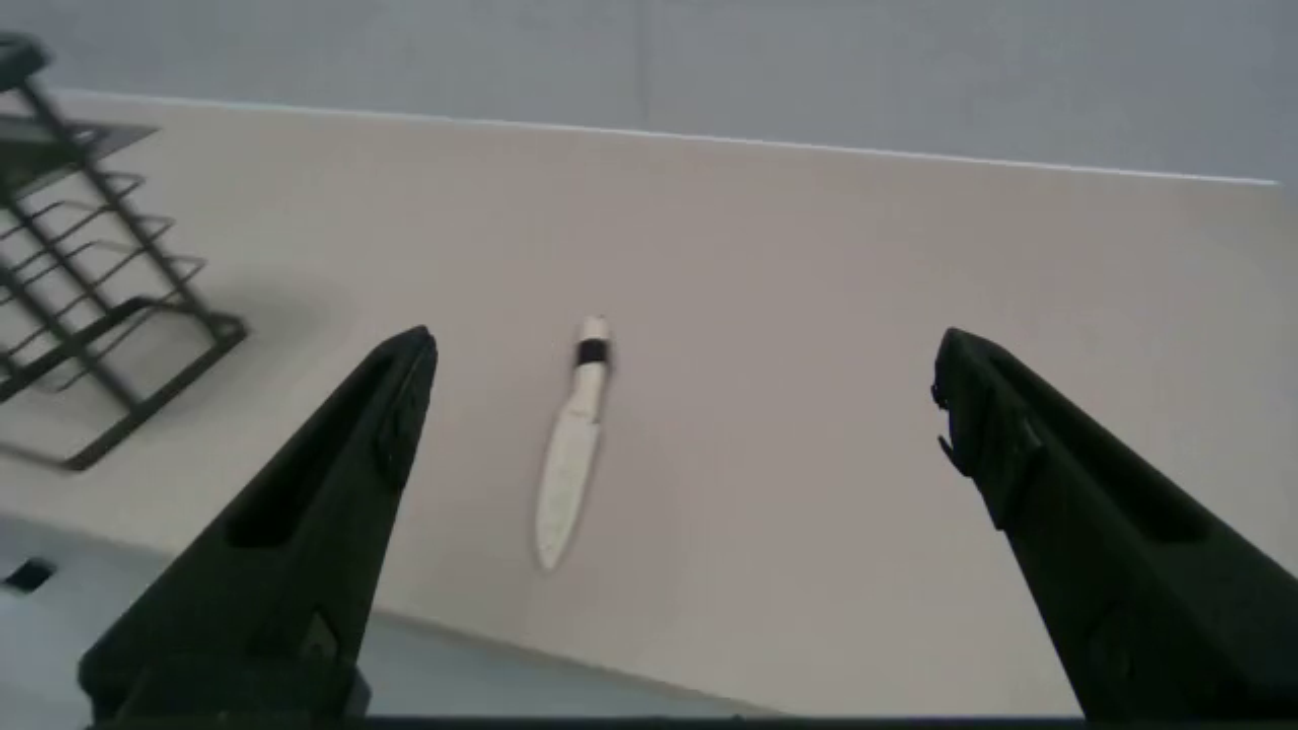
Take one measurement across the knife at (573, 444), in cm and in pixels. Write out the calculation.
Actual span ≈ 3.1 cm
Endpoints: (549, 438), (596, 450)
Span in pixels = √((596 − 549)² + (450 − 438)²) = 49 px
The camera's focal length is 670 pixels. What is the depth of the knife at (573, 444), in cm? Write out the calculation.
Distance = focal length × actual span / span in pixels = 670 × 3.1 / 49 = 42.4 cm
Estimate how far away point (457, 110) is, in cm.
74.7
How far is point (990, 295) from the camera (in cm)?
50.4
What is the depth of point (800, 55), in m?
0.637
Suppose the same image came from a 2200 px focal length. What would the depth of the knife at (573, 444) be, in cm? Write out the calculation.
Distance = focal length × actual span / span in pixels = 2200 × 3.1 / 49 = 139.2 cm
